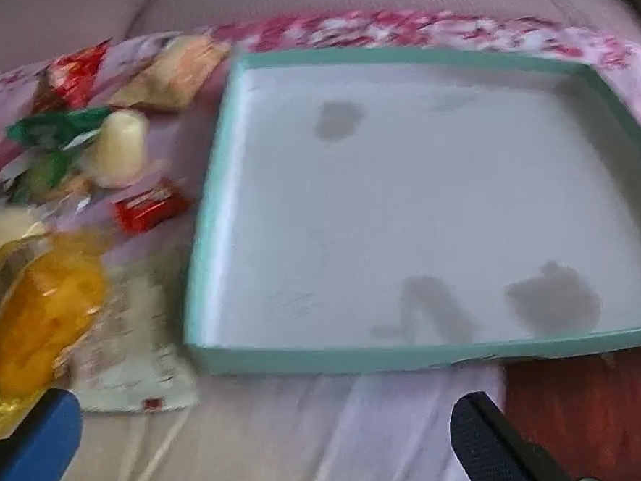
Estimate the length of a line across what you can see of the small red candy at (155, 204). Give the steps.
Physical size: about 4.0 cm
Endpoints: (116, 224), (182, 191)
Size in pixels = sqrt((182 - 116)^2 + (224 - 191)^2) = 74 px
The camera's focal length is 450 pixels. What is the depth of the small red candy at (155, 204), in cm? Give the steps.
Distance from the camera = focal length * physical size / size in pixels = 450 * 4.0 / 74 = 24.3 cm
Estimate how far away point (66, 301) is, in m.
0.18
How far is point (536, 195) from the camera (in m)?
0.20
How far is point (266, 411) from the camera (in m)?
0.17
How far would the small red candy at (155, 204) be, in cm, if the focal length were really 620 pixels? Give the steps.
Distance from the camera = focal length * physical size / size in pixels = 620 * 4.0 / 74 = 33.5 cm
